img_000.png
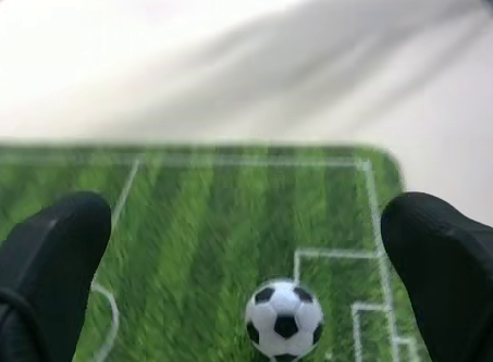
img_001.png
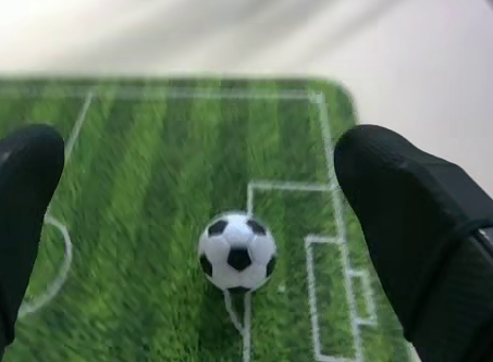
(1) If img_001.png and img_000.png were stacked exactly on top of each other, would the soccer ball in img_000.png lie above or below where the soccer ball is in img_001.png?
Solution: below
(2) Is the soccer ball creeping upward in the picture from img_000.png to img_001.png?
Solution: yes
